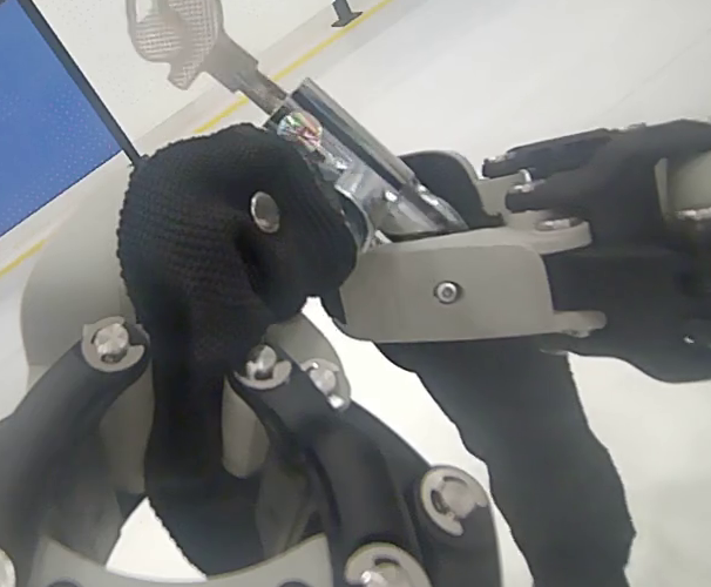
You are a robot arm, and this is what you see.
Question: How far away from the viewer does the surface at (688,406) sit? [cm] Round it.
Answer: The surface at (688,406) sits about 40 cm away.

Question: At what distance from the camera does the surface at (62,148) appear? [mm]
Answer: Its depth is about 2612 mm.

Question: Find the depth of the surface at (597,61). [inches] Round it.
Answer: It's roughly 73 in from the lens.

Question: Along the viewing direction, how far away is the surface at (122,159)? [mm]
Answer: Roughly 2819 mm from the viewpoint.

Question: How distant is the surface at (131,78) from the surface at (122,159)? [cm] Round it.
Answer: I'd say 44 cm.

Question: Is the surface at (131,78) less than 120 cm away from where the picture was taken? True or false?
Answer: false

